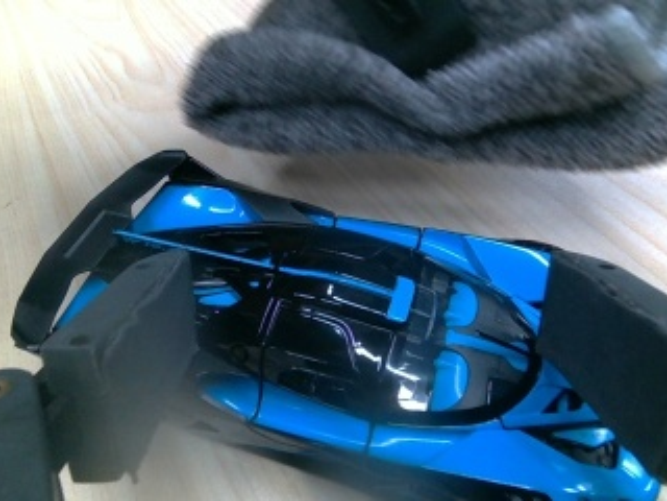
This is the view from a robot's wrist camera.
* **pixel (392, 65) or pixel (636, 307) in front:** pixel (636, 307)
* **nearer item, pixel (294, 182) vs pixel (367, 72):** pixel (367, 72)
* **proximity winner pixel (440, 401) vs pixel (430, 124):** pixel (440, 401)
